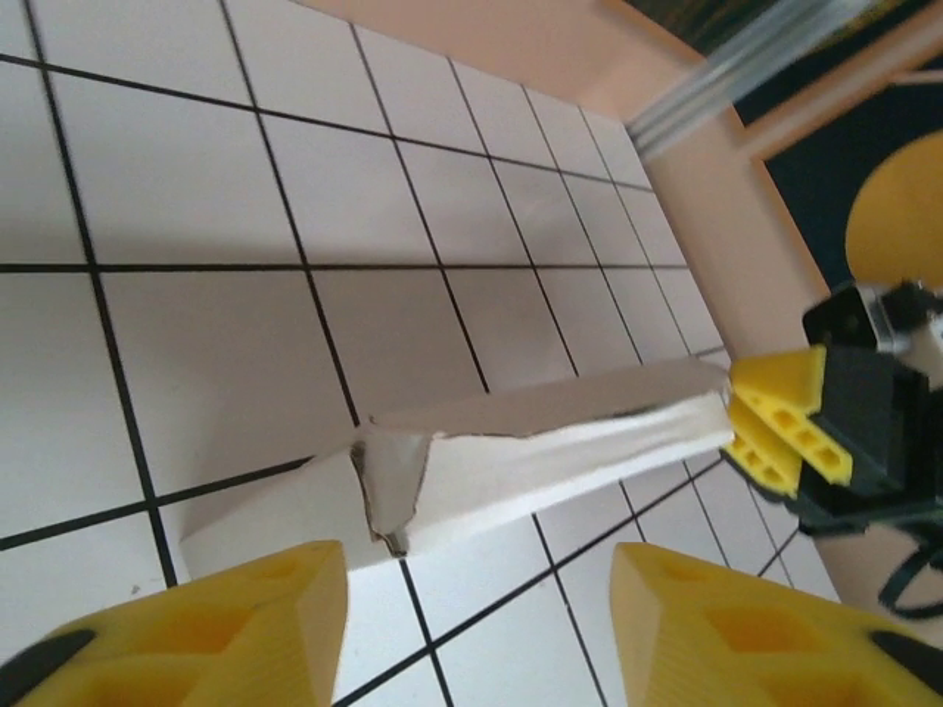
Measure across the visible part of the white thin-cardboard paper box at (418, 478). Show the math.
Physical size ≈ 23.0 cm
Endpoints: (183, 541), (722, 399)
Apparent size = √((722 - 183)² + (541 - 399)²) = 557 px
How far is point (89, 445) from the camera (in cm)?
21.3
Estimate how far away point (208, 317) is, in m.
0.263
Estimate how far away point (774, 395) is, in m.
0.250
